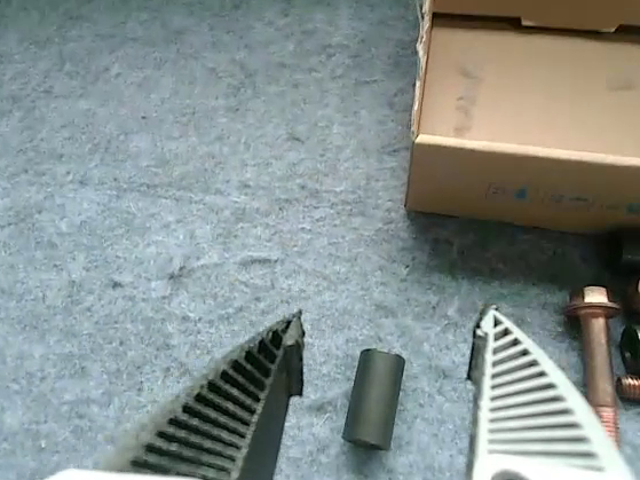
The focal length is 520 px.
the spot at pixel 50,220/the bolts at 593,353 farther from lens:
spot at pixel 50,220
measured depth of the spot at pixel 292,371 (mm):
121
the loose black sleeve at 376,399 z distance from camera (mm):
185
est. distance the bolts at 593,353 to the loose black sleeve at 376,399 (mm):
84
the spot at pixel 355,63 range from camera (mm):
291
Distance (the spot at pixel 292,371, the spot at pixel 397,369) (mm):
81
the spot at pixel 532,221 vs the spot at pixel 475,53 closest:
spot at pixel 532,221
